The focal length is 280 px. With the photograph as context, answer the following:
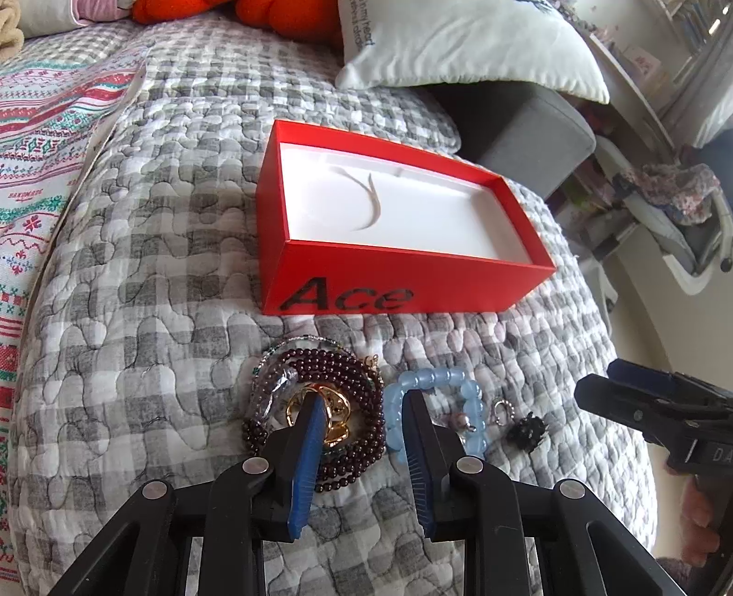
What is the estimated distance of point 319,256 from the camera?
0.136 metres

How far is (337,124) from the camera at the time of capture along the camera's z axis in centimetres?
29.6

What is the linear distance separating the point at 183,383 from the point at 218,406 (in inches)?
0.75

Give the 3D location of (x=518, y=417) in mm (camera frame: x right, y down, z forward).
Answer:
(100, 73, 200)

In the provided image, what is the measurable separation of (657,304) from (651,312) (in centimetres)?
5.1

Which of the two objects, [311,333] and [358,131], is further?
[358,131]

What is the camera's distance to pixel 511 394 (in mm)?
207

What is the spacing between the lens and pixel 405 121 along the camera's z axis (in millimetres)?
392

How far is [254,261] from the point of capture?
0.594 ft

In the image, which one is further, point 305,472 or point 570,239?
point 570,239

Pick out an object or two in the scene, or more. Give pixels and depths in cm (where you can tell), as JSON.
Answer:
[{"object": "red box", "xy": [412, 279], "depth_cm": 17.0}, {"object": "dark bead necklace", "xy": [348, 376]}, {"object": "blue bracelet", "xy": [462, 389]}]

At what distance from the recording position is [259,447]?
0.419 feet

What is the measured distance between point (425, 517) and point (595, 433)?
0.246 meters

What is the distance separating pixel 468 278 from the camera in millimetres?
184

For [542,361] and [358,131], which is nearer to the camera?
[542,361]

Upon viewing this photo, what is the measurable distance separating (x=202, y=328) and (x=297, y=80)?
1.148 feet

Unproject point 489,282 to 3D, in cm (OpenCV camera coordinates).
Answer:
(7.4, -1.6, 19.6)

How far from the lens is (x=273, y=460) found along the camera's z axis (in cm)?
7.7
